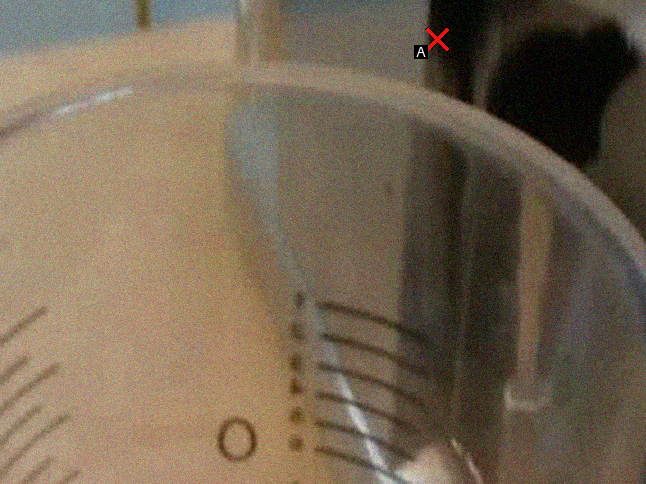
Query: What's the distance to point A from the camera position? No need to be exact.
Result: 29cm.
